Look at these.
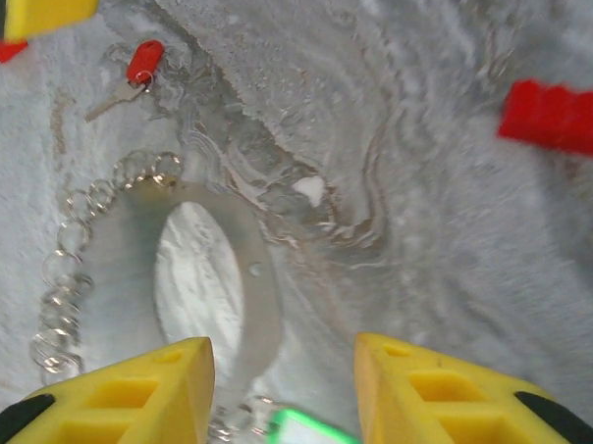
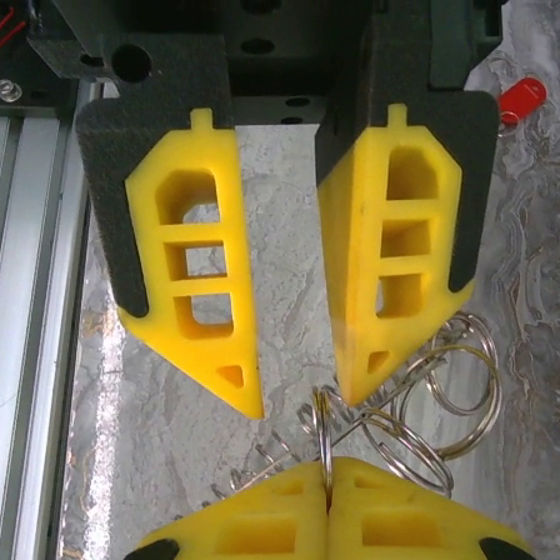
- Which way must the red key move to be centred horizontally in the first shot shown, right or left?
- Right
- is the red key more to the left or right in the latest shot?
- Right
